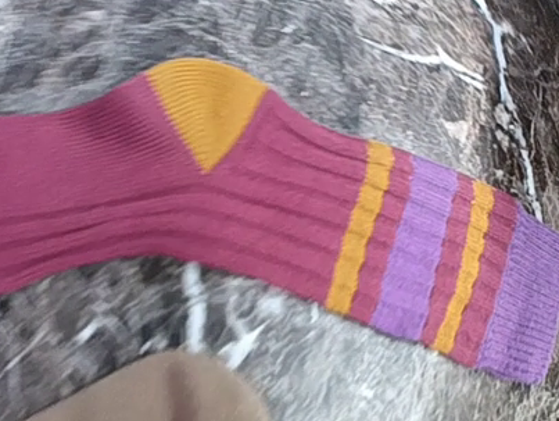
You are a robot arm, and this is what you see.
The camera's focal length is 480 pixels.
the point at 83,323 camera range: 158 millimeters
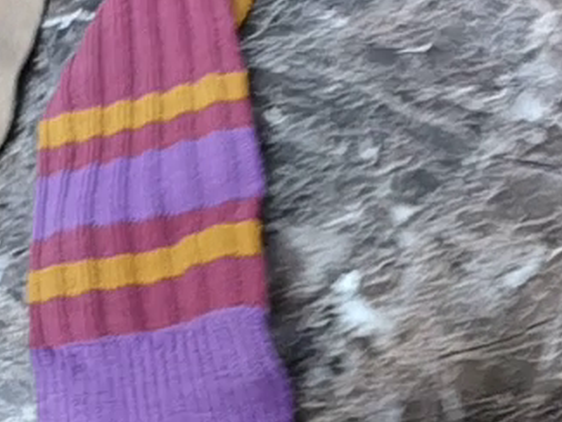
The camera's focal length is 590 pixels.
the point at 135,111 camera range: 185 millimeters
